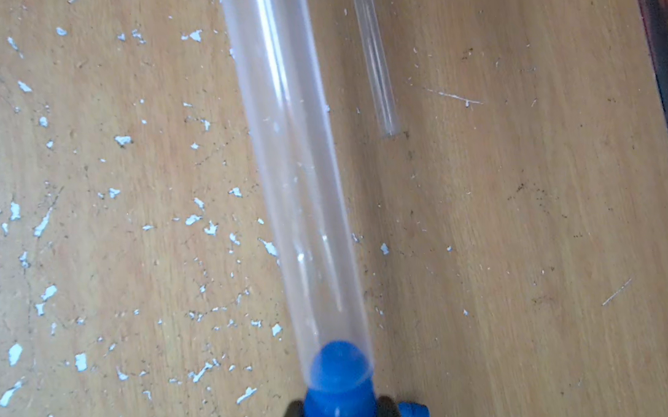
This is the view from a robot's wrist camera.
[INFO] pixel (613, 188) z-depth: 0.411 meters
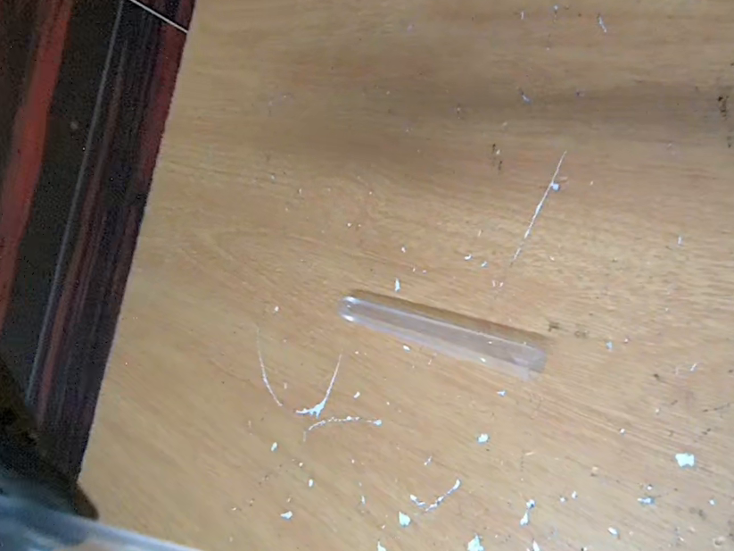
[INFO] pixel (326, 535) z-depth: 0.376 meters
